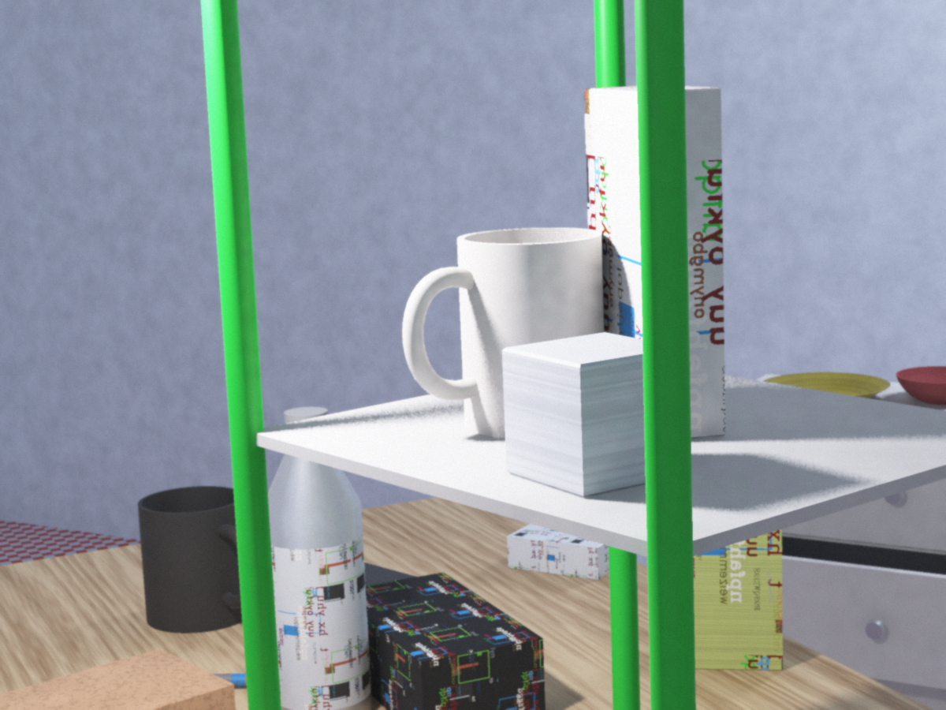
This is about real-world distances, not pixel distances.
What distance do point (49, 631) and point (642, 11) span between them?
974mm

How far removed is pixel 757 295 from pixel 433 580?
2.782 metres

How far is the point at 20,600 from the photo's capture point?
4.945 ft

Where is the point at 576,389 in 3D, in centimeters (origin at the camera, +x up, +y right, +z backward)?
(-1.4, 4.3, -72.1)

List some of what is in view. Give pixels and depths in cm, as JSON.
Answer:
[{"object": "mug", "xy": [508, 309], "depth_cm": 83.2}]

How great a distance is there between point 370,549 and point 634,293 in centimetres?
84.1

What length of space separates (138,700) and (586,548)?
0.500m

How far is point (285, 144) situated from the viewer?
4.606m

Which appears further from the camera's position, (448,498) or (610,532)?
(448,498)

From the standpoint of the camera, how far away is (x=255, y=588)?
0.890 meters

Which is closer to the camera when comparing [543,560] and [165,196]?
[543,560]

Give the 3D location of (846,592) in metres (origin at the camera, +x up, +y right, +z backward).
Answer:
(-0.331, 0.521, -2.400)

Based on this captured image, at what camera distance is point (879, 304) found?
12.650 ft

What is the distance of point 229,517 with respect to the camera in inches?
55.31

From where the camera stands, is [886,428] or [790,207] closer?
[886,428]

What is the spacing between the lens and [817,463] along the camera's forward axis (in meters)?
0.771

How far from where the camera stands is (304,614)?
1175 millimetres

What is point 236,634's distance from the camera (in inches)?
54.98
